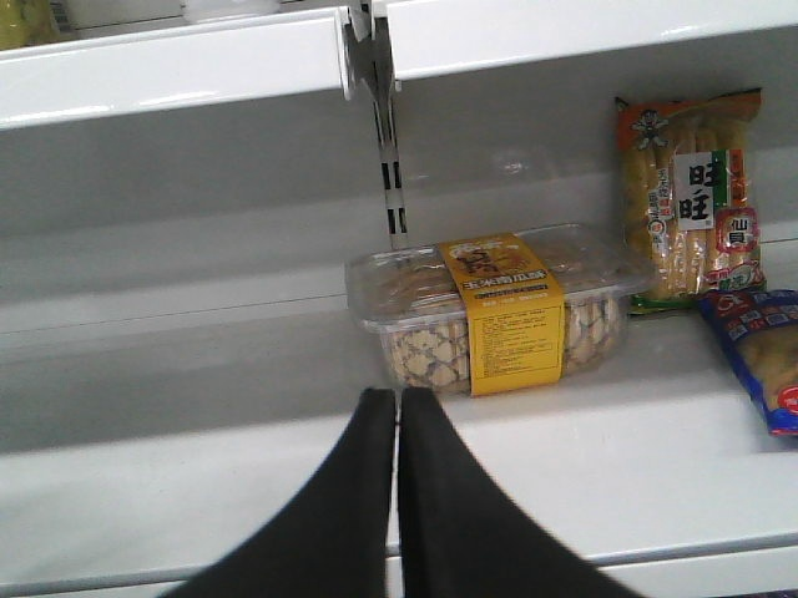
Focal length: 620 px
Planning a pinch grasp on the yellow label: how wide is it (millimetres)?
74 mm
